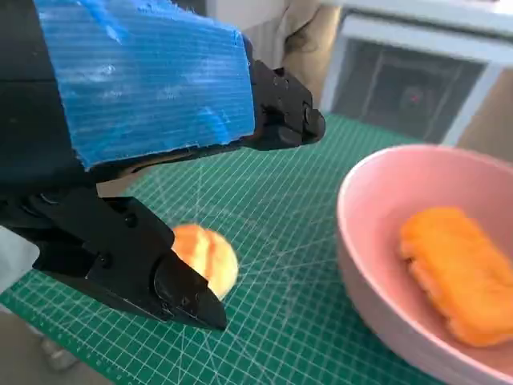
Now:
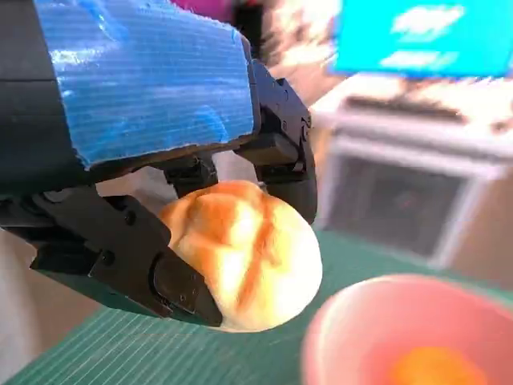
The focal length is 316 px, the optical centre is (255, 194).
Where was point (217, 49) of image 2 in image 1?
moved
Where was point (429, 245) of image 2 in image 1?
[437, 138]
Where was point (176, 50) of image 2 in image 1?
on the gripper
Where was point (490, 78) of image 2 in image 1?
out of view
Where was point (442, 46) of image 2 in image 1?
out of view
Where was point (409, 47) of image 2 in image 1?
out of view
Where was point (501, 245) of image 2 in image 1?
[510, 139]
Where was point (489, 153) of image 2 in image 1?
out of view
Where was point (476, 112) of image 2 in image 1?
out of view
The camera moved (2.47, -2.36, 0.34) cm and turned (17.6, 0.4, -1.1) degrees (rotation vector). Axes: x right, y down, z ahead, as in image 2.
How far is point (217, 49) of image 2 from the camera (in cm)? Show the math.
In image 1: it moved, so can't triangulate
Depth by eye ≈ 7.4 cm
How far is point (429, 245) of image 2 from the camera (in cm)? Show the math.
In image 1: (437, 138)
Lens distortion: small
Corrected for the turn = (437, 138) rotated by (-17.6, -0.4, 1.1) degrees = (433, 239)
Disparity in y = 239 - 245 = -6 px, too small to triangulate
Depth by eye ≈ 130.1 cm
